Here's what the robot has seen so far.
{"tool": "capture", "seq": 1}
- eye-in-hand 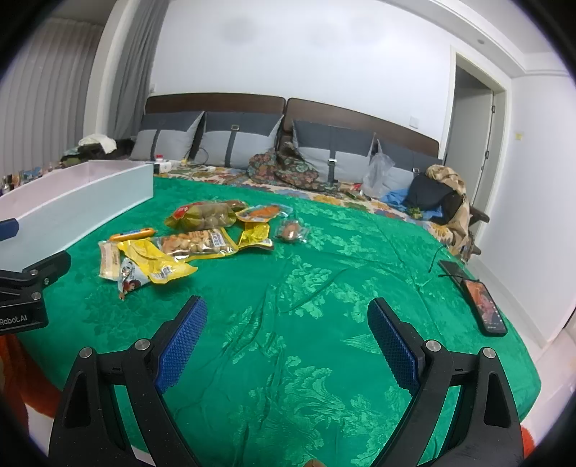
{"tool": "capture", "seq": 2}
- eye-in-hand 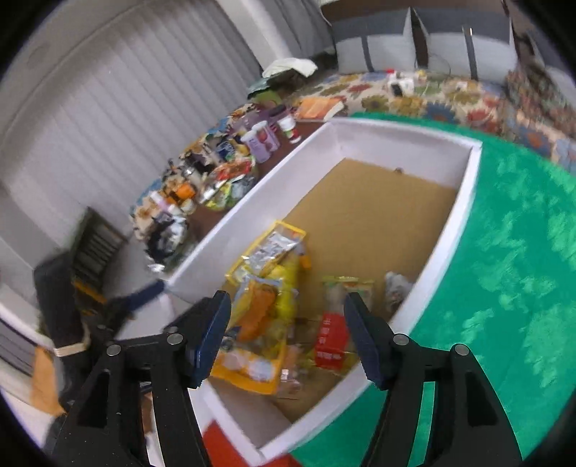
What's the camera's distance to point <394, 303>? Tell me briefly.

Depth: 9.9 in.

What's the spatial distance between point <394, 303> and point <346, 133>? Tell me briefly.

I'd say 13.6 in.

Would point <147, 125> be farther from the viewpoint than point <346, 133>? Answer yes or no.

yes

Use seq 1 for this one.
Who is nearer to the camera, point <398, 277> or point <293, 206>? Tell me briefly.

I'd say point <398, 277>.

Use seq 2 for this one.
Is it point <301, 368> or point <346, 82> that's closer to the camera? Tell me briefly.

Point <301, 368> is closest.

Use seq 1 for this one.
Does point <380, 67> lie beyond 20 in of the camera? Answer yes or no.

yes

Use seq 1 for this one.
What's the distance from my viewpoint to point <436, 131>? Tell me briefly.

55.6 in or so.

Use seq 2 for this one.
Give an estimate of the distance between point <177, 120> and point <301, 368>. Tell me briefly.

The distance is about 112.7 in.

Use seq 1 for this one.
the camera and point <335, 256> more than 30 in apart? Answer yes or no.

no

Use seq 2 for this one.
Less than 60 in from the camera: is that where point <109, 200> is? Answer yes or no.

no

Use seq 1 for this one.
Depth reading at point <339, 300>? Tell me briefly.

Its depth is about 11.9 in.

